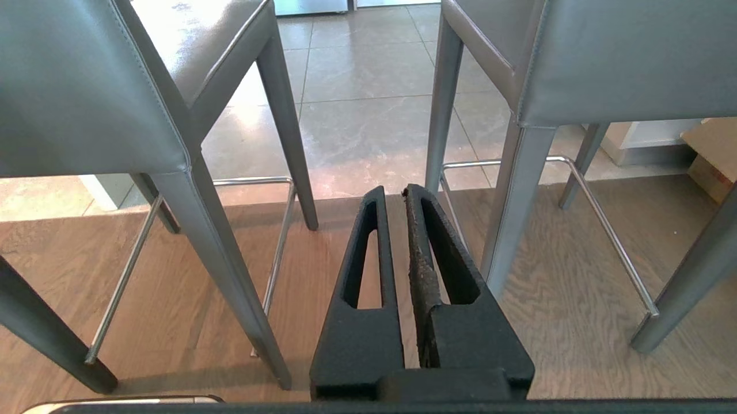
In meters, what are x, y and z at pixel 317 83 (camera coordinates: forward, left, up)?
(1.640, 0.237, 0.562)

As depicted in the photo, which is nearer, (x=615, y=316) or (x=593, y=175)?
(x=615, y=316)

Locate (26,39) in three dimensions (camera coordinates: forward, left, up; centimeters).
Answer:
(25.1, 23.5, 11.6)

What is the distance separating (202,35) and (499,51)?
37.2cm

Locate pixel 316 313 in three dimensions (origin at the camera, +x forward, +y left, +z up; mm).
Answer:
(829, 122, -232)

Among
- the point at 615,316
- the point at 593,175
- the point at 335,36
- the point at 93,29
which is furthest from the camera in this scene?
the point at 335,36

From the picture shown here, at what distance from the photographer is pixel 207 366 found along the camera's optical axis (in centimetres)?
74.7

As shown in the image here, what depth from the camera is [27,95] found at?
0.280 metres

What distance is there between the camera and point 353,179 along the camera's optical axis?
1.150 metres

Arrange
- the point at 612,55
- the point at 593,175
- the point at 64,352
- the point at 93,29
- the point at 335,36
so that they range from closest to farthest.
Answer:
the point at 93,29, the point at 612,55, the point at 64,352, the point at 593,175, the point at 335,36

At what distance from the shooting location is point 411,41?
1.953 metres

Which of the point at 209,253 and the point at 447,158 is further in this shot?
the point at 447,158

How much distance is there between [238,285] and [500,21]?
486 millimetres

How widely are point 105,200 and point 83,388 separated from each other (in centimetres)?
53.9

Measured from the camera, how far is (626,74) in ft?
1.121

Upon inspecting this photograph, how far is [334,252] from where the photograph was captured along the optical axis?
0.950 metres

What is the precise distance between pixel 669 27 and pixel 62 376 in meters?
1.090

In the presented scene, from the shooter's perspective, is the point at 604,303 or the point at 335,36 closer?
the point at 604,303

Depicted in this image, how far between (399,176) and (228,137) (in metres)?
0.654

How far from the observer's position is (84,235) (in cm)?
101.0

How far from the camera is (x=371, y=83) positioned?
162.4 centimetres

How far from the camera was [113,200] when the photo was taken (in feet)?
3.485

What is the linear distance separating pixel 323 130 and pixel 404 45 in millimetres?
868
